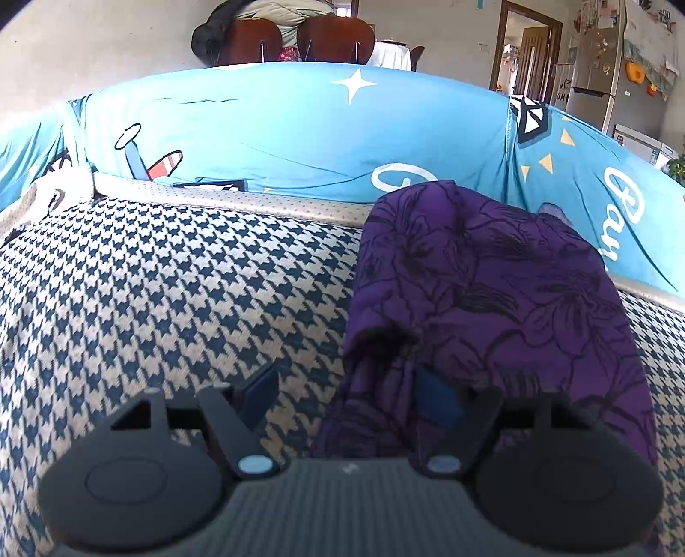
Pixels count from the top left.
The estimated depth of the blue cartoon-print backrest cover at (278, 128) from the camera is 33.1 cm.
Looking at point (256, 79) and point (530, 221), the one further back is point (256, 79).
The estimated depth of point (138, 334) from the camera is 19.6 cm.
Of the houndstooth sofa seat at (171, 291) and point (562, 142), the one in front from the camera's view is the houndstooth sofa seat at (171, 291).
The depth of point (599, 289) is 19.6 cm.
